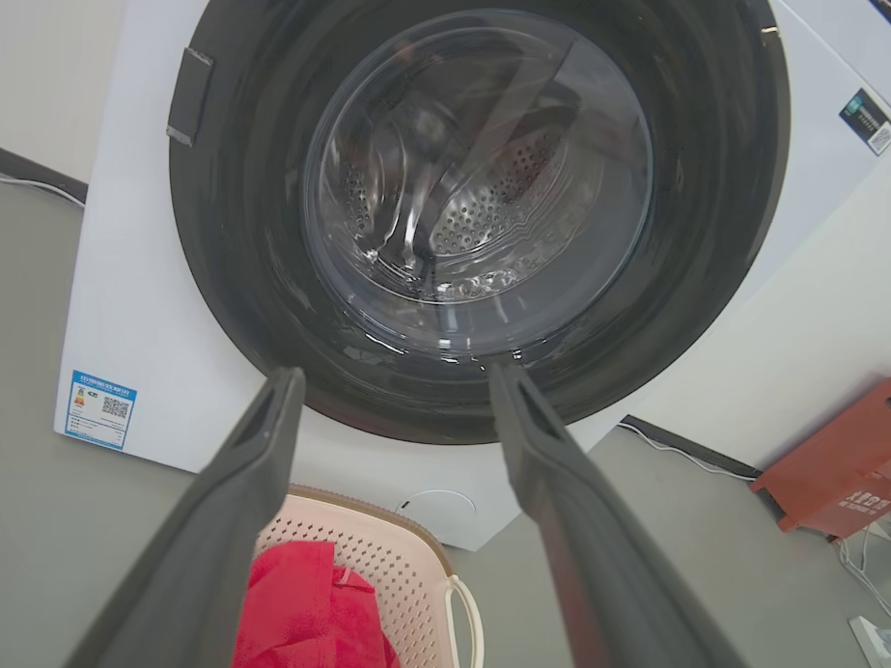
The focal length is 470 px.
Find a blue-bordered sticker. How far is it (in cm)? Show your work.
Position in the image: (102, 402)
Opposite edges: (69, 402), (131, 418)
Span in the image = √((131 - 69)² + (418 - 402)²) = 64 px
Actual span ≈ 6.8 cm
Depth = focal length × actual span / span in the image = 470 × 6.8 / 64 = 49.9 cm
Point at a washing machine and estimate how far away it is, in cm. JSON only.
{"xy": [446, 175], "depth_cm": 41.0}
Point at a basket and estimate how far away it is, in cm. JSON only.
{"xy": [390, 551], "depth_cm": 53.1}
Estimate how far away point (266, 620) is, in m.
0.426
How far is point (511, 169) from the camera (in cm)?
40.3
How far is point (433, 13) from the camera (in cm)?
31.6
